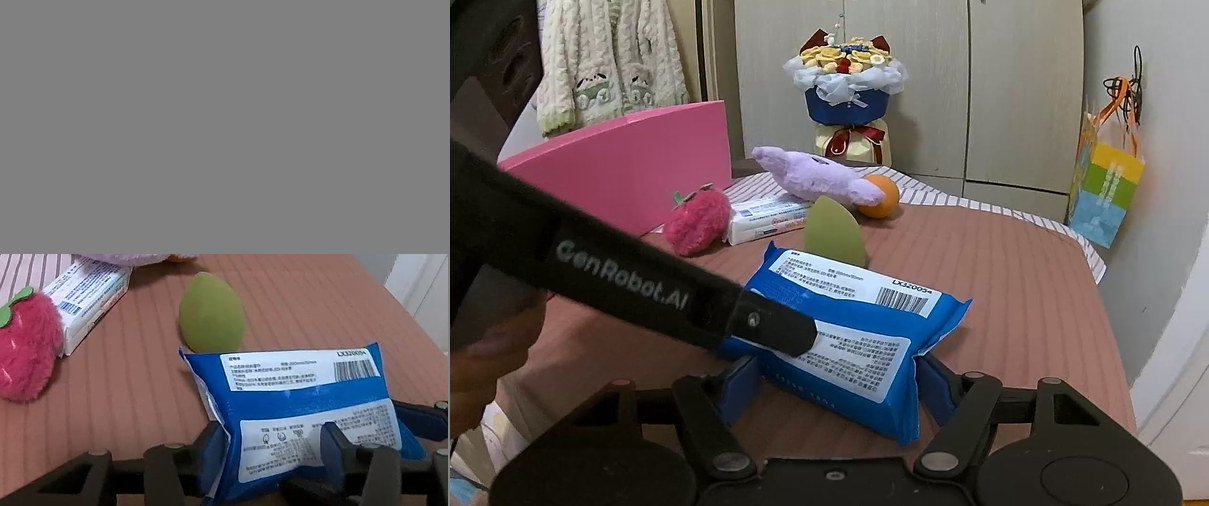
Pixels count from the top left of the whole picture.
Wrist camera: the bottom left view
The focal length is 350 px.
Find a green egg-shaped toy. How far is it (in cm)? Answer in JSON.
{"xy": [212, 317], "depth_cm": 20.4}
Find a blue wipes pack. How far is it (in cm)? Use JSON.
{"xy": [294, 407], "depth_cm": 17.0}
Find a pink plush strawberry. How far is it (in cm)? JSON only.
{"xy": [15, 349], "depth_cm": 14.0}
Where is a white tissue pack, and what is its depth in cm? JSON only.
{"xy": [92, 294], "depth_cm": 20.3}
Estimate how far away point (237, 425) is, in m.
0.156
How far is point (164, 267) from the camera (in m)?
0.275
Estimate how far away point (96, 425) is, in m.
0.164
